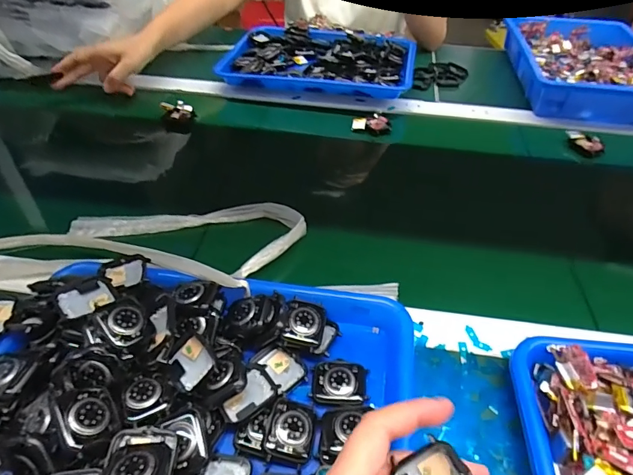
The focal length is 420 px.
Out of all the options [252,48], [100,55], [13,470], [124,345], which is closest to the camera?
[13,470]

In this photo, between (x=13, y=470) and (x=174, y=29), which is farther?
(x=174, y=29)

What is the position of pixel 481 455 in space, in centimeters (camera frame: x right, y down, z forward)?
(12.5, 16.4, 31.3)

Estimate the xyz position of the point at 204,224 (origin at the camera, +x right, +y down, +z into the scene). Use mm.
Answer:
(-128, -15, 494)

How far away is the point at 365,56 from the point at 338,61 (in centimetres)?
4.8

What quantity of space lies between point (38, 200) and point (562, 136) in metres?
1.086

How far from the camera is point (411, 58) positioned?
0.731 meters

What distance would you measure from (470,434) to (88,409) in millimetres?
279

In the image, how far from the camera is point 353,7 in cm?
92.7

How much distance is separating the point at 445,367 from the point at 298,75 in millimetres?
538

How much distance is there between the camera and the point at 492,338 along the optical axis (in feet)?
1.259

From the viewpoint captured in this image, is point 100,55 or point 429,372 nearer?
point 429,372

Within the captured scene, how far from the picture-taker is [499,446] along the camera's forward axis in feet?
1.041

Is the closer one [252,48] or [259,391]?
[259,391]

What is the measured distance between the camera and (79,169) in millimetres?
855

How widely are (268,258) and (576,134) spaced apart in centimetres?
50.4

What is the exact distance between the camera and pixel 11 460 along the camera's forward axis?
275 millimetres

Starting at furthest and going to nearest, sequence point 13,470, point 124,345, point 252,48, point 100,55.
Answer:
1. point 252,48
2. point 100,55
3. point 124,345
4. point 13,470

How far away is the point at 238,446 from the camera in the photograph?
313 mm

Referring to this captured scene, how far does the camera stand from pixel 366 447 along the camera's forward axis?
0.202 metres

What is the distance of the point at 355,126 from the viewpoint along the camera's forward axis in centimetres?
64.3

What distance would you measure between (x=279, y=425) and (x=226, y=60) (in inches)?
23.83

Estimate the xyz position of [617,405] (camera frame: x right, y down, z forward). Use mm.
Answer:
(215, 120, 291)
